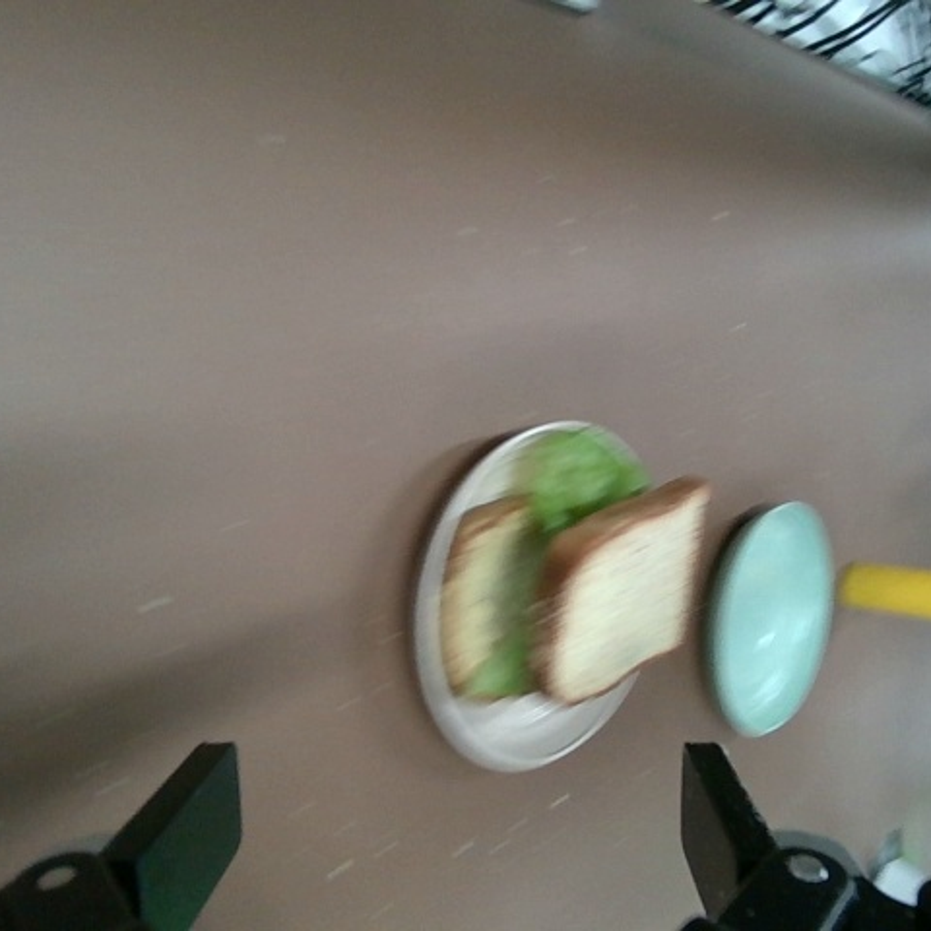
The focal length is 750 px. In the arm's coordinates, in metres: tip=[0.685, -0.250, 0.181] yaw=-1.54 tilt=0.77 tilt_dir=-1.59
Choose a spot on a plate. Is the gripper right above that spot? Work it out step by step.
Plate: at (509, 741)
Where the gripper would land: (160, 593)
Gap right in the image ≈ 0.176 m
Gap up in the image ≈ -0.121 m
Image right, in the arm's axes = (cos(yaw), sin(yaw)) = (cos(-1.54), sin(-1.54)) = (0.031, -1.000)
Image up, in the arm's axes = (-sin(yaw), cos(yaw)) = (1.000, 0.031)
Move = gap right × image right + gap up × image up = 0.176 × (0.031, -1.000) + (-0.121) × (1.000, 0.031) = (-0.116, -0.180) m
Goal = tip + move = (0.685, -0.250) + (-0.116, -0.180) = (0.569, -0.430) m
Distance to move = √((-0.116)² + (-0.180)²) = 0.214 m
Lined up (within 0.02 m)? 0.214 ≥ 0.02, so no
